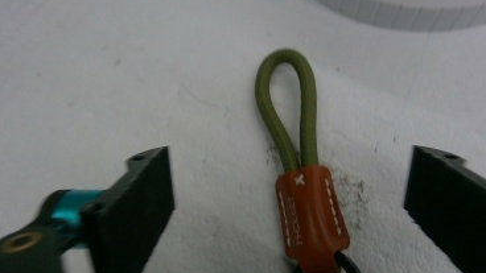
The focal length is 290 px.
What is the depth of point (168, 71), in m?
0.153
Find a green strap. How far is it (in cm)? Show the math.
Pixel: (288, 56)
Opposite edges: (260, 112), (316, 107)
Apparent size = sqrt((316 - 260)**2 + (112 - 107)**2) = 56 px
Real size ~ 2.6 cm
Depth = focal length * real size / apparent size = 290 * 2.6 / 56 = 13.5 cm
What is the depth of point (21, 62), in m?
0.162
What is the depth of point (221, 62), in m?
0.154
